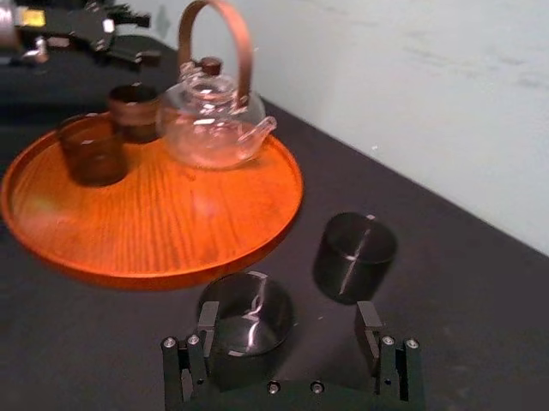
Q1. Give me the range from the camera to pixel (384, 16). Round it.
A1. 44 cm

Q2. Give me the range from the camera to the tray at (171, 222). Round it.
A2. 35 cm

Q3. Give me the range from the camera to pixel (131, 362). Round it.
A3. 24 cm

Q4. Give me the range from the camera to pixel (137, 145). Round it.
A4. 46 cm

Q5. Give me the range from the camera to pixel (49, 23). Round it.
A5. 38 cm

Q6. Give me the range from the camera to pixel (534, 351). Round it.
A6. 29 cm

